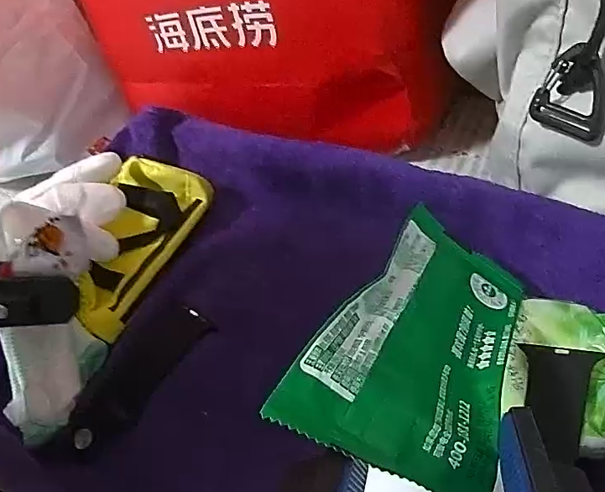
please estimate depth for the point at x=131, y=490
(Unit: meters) 0.196 m
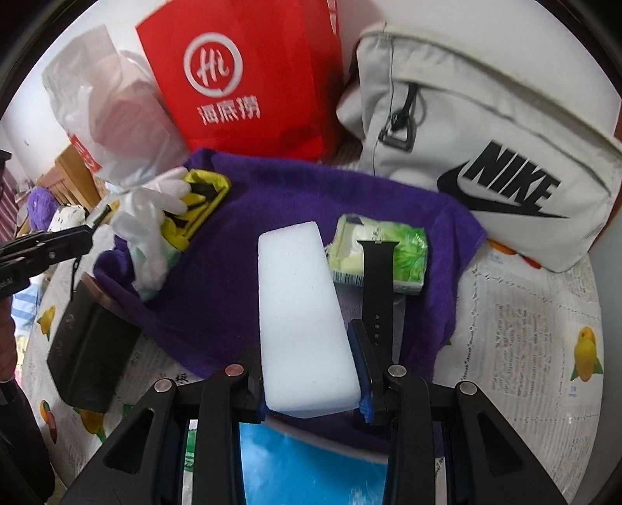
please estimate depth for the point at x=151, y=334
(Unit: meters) 0.147 m
